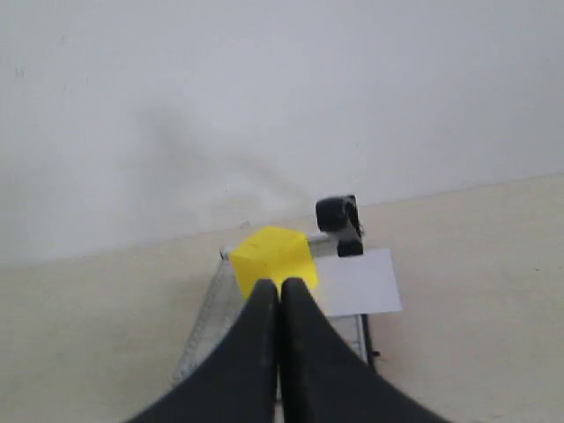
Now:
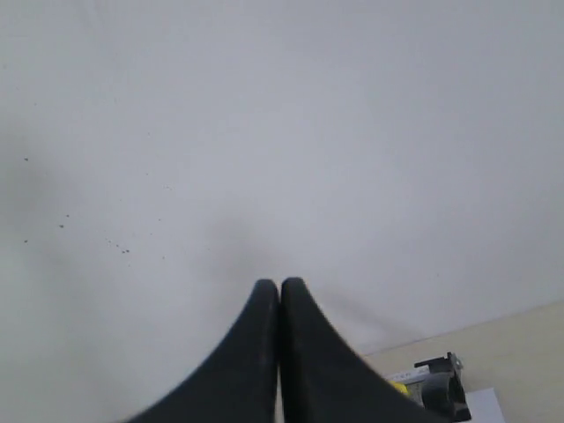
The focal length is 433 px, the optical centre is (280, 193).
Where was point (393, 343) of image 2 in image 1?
[303, 213]
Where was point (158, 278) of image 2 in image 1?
[55, 116]
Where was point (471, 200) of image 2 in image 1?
[408, 72]
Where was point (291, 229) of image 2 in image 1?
[214, 79]
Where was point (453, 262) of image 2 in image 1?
[376, 137]
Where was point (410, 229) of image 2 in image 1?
[340, 96]
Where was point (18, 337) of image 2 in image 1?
out of view
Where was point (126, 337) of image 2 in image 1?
[16, 178]
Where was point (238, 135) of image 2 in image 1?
out of view
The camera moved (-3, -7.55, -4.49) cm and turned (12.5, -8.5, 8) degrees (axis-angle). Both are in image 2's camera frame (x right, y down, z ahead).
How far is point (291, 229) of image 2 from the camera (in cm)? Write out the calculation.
Same point in image 1: (214, 79)
Lens distortion: small
Without the rotation = (214, 79) rotated by (-12.5, 8.5, -8) degrees = (272, 182)
Parallax in y = 182 - 229 = -47 px
Pixels from centre = 182 - 193 = -11 px
Depth = (focal length · move down - pixels from centre · move ahead) / parallax = (433 · (-7.55) - (-11) · (-4.49)) / (-47) = (-3269.15 - 49.39) / (-47) = -3318.54 / (-47) = 70.6 cm
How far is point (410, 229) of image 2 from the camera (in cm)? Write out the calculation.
Same point in image 1: (340, 96)
Lens distortion: small
Without the rotation = (340, 96) rotated by (-12.5, 8.5, -8) degrees = (397, 179)
Parallax in y = 179 - 229 = -50 px
Pixels from centre = 179 - 193 = -14 px
Depth = (focal length · move down - pixels from centre · move ahead) / parallax = (433 · (-7.55) - (-14) · (-4.49)) / (-50) = (-3269.15 - 62.86) / (-50) = -3332.01 / (-50) = 66.6 cm
